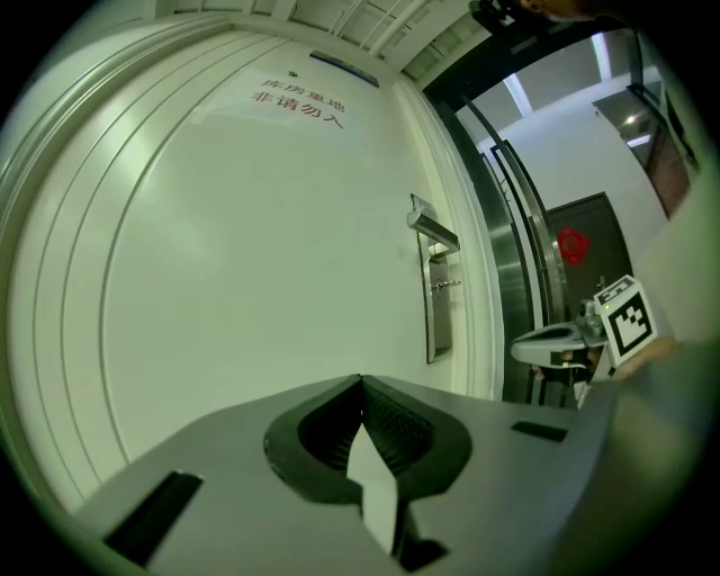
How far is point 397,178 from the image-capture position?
320mm

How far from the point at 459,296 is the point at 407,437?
1.071ft

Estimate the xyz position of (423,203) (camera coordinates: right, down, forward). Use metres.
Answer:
(0.138, -0.194, 0.347)

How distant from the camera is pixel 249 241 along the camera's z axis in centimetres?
15.9

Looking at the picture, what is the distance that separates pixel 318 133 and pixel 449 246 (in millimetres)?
306

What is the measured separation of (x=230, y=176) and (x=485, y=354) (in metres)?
0.537

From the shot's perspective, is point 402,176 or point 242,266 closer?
point 242,266

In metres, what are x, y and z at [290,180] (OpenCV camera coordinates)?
(-0.096, -0.145, 0.195)

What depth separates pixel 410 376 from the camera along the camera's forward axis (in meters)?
0.242

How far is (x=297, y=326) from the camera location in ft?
0.568

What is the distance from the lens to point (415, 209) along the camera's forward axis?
1.060 feet

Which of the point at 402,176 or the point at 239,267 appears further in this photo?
the point at 402,176

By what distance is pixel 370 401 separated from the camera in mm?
90

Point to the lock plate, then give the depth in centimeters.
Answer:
(438,294), 30.0 centimeters

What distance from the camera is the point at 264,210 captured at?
0.566ft

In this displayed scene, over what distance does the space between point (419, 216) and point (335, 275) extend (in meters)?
0.131

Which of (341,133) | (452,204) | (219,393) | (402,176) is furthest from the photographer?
(452,204)

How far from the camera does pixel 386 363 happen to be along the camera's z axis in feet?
0.735
